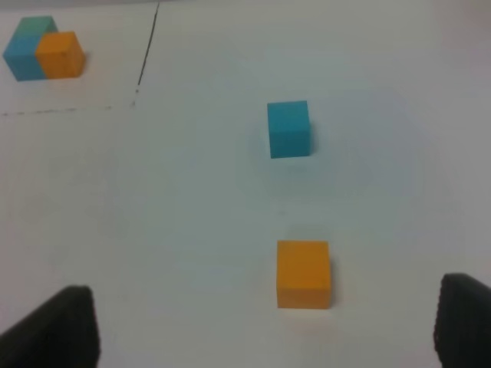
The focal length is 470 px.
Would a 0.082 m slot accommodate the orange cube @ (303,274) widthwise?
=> Yes
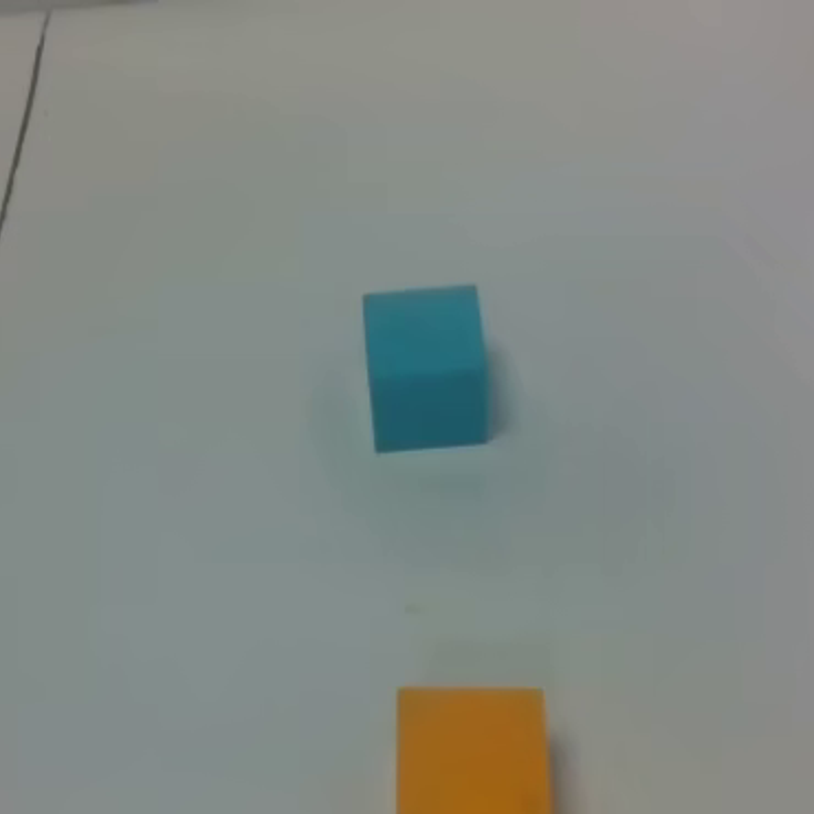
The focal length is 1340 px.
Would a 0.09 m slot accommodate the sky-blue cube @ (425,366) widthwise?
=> Yes
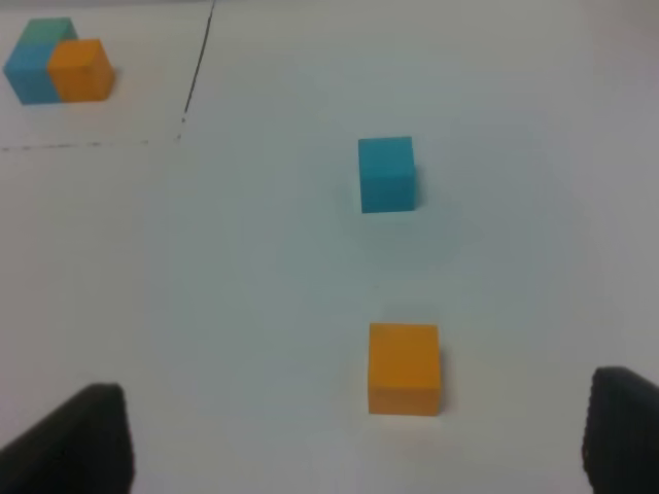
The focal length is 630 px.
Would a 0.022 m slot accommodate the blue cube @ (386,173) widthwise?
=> No
